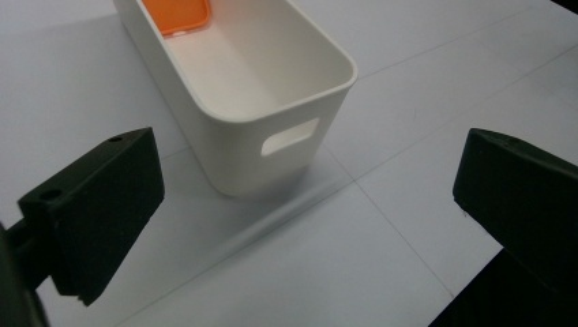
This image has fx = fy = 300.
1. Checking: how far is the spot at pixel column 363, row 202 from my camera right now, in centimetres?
23.5cm
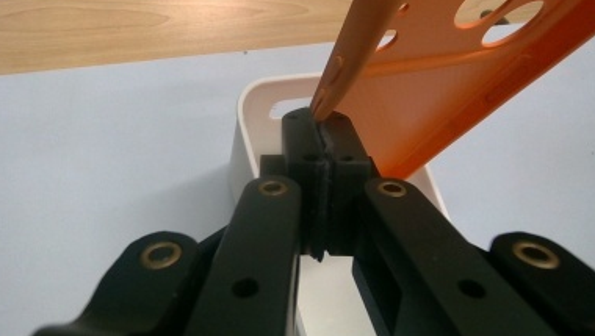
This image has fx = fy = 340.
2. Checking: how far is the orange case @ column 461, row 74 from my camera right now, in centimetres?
13.5cm
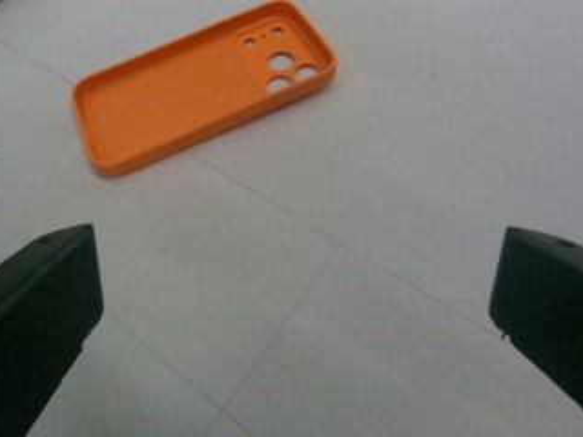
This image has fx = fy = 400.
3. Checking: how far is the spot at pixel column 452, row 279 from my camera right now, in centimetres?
18.9cm
